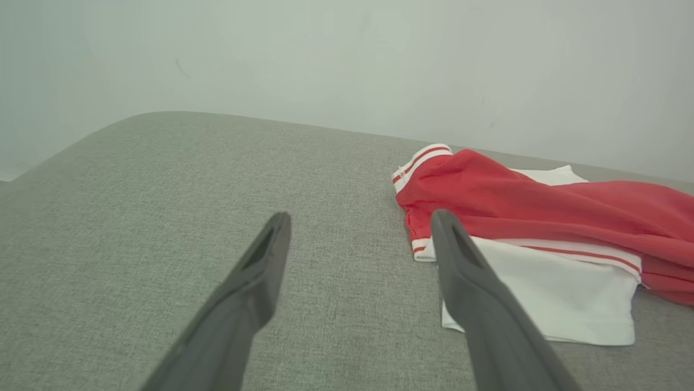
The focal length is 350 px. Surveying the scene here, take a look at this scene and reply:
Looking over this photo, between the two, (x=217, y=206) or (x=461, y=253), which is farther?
(x=217, y=206)

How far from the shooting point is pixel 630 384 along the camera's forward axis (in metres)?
0.193

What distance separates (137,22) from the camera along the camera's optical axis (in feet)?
1.958

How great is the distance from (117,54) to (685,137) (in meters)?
1.097

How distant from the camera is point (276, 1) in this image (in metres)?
0.575

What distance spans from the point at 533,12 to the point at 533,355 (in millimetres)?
664

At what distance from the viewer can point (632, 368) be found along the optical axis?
20.2 centimetres

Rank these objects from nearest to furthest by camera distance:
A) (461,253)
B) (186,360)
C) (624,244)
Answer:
1. (186,360)
2. (461,253)
3. (624,244)

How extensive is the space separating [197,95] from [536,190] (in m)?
0.608

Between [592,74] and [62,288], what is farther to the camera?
[592,74]

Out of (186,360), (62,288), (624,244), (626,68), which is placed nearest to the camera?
(186,360)

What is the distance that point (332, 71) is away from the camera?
24.49 inches

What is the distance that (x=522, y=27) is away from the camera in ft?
1.880

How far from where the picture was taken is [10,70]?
25.19 inches

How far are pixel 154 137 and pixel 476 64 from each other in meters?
0.521

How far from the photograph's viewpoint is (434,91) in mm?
630

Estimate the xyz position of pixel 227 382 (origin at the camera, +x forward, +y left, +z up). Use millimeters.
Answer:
(67, 24, -38)

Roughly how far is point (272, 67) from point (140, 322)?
52.3cm

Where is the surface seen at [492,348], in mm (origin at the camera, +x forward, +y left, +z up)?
(65, -29, -30)

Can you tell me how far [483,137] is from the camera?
665 mm

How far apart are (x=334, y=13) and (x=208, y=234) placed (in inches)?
18.46

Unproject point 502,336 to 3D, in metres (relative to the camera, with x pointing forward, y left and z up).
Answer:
(0.065, -0.031, -0.028)

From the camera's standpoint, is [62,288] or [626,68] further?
[626,68]
